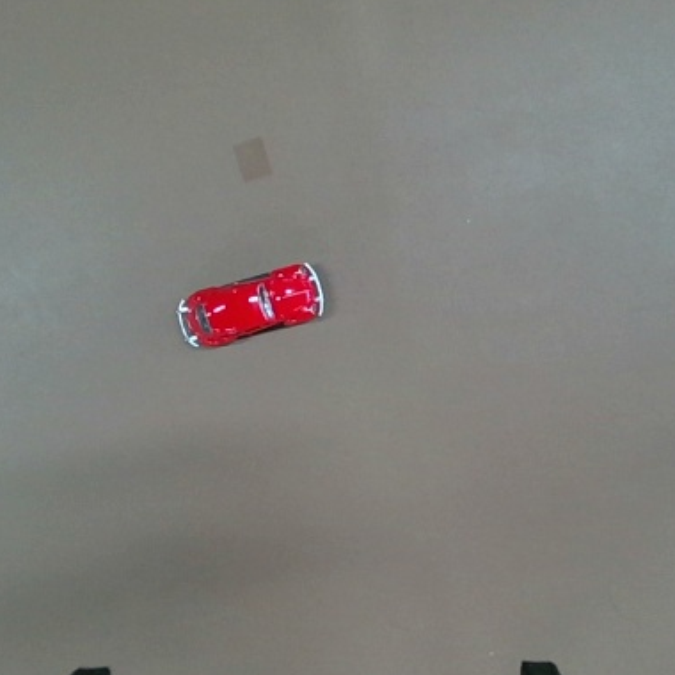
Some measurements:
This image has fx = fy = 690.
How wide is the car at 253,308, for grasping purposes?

42 millimeters.

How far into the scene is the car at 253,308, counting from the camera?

550 millimeters.

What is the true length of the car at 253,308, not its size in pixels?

121 millimeters.

